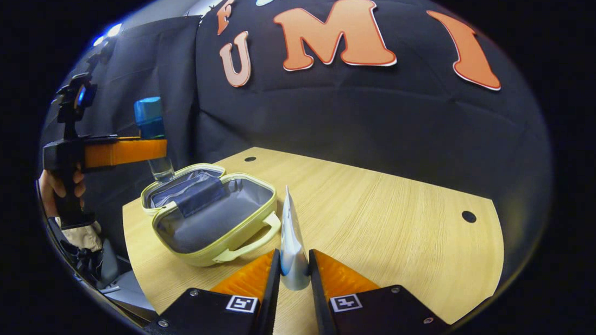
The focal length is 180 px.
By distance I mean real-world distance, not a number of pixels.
point-to-point distance the point at <438, 186>–the point at <199, 177> = 82.4 cm.
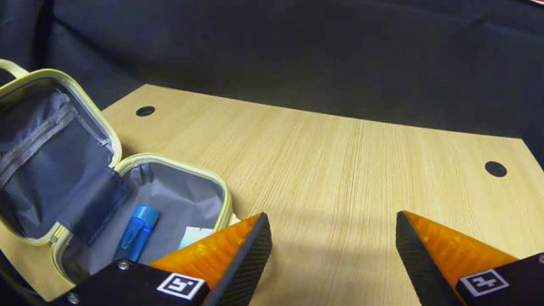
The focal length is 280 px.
point-to-point distance the point at <182, 174>–the point at <168, 88> = 44.7 cm.
